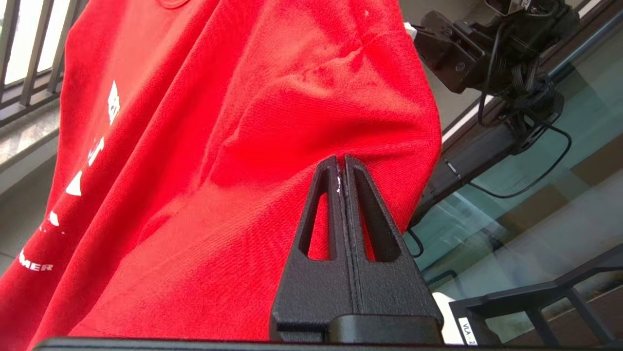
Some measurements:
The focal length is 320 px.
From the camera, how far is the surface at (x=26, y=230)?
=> The picture puts the surface at (x=26, y=230) at a depth of 108.5 cm.
